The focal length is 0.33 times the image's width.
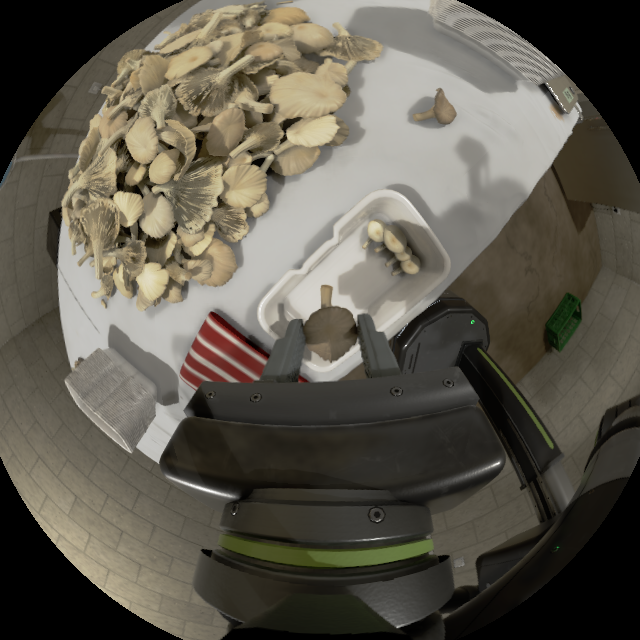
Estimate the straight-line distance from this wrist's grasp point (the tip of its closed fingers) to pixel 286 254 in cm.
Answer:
9.0

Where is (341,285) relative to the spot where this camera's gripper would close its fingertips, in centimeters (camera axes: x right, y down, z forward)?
(1.3, -4.1, 4.4)

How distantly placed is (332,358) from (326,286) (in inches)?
2.25

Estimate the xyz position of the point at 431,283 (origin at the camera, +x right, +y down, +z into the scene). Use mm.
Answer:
(101, -33, 170)

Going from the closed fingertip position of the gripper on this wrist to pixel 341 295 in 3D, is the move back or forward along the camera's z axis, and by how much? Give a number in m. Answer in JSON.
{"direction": "forward", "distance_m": 0.049}

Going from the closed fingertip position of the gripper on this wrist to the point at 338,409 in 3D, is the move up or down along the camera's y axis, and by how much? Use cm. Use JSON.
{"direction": "down", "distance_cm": 2.3}

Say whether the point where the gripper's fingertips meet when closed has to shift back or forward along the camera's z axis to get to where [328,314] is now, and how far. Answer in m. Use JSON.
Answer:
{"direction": "back", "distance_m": 0.025}

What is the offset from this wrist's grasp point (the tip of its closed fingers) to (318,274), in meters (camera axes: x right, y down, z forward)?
(-0.010, -0.051, 0.039)

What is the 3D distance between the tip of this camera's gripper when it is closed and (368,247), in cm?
8.8

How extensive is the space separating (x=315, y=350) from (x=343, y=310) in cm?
4.2

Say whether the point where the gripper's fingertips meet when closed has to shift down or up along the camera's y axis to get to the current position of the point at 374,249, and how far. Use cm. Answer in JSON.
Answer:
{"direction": "up", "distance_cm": 7.2}

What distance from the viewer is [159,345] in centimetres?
26.2

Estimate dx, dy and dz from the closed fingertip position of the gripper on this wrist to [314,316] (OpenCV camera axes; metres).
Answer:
(-0.012, -0.008, -0.022)

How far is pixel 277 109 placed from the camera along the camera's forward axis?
9.8 cm

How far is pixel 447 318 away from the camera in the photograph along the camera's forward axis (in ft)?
2.44

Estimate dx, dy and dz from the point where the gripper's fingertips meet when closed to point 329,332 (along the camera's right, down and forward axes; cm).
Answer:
(-0.2, 0.3, -1.7)

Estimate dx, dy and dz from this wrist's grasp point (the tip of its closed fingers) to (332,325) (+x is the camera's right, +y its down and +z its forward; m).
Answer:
(0.000, -0.002, -0.020)

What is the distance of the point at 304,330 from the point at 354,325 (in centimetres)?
3.6

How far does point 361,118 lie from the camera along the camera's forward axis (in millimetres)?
132

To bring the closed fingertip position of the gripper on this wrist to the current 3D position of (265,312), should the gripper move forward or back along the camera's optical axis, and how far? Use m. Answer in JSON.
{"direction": "forward", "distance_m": 0.029}
